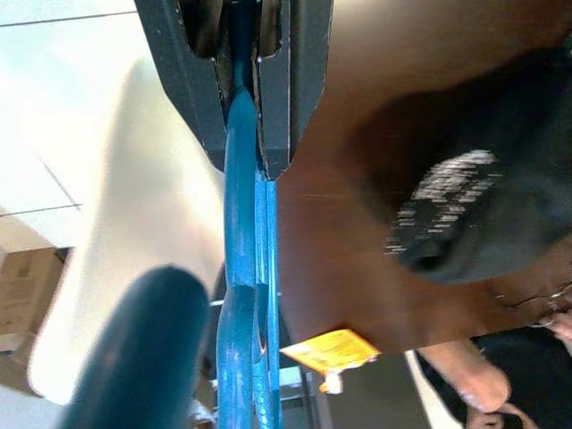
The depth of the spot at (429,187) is 21.2 cm.
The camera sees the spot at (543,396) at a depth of 89.4 cm.
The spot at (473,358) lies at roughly 70.7 cm from the camera.
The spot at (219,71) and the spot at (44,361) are 35.0 cm apart.
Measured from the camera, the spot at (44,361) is 31.2 cm away.
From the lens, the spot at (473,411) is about 85.8 cm away.
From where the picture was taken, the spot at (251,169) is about 6.7 cm away.
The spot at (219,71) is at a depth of 6.5 cm.
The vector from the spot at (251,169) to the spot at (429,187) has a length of 17.0 cm.
